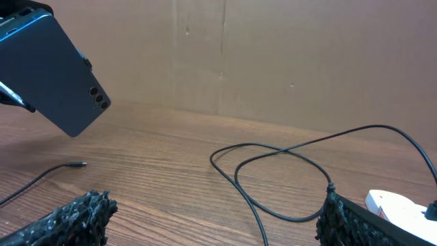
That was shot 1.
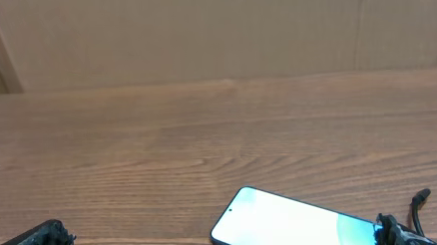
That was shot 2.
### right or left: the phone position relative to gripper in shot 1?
left

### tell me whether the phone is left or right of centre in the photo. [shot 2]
right

